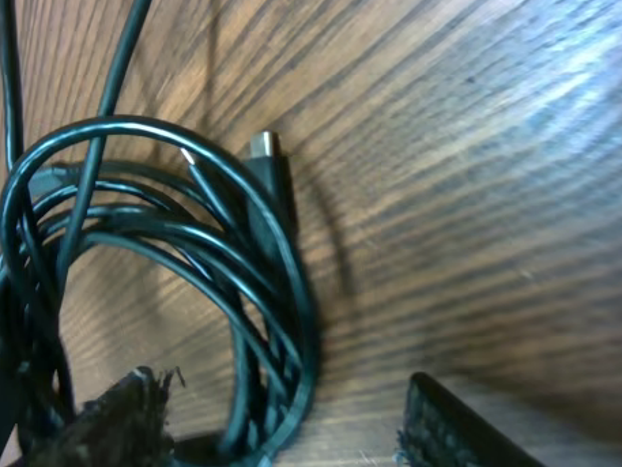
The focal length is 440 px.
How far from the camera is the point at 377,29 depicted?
0.309 ft

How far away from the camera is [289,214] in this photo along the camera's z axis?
124 millimetres

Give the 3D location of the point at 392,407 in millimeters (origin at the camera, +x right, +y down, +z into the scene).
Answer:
(22, 46, 119)

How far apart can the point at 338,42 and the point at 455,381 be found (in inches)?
3.27

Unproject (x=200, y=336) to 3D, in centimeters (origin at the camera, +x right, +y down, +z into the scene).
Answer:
(-4.3, 4.0, 17.0)

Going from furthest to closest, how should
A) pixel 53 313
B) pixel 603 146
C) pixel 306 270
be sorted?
1. pixel 53 313
2. pixel 306 270
3. pixel 603 146

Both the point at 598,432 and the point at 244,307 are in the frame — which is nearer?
the point at 598,432

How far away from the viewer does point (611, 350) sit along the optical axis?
3.27 inches

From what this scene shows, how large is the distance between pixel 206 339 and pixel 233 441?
3.8 centimetres

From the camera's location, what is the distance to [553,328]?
0.088 metres

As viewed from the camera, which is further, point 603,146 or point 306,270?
point 306,270

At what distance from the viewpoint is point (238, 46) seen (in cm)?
11.9

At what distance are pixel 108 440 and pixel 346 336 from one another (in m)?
0.071

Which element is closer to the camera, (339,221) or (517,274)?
(517,274)

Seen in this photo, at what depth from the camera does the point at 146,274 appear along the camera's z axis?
184mm

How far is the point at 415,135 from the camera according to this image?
9.5 cm

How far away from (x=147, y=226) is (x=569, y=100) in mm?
113

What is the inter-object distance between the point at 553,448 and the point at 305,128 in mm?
91

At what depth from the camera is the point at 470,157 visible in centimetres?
8.9

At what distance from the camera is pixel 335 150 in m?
0.109

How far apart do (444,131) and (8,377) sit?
0.493 feet

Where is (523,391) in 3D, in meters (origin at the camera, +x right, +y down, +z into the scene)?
(0.045, 0.033, 0.096)

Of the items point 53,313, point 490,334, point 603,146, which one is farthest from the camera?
point 53,313
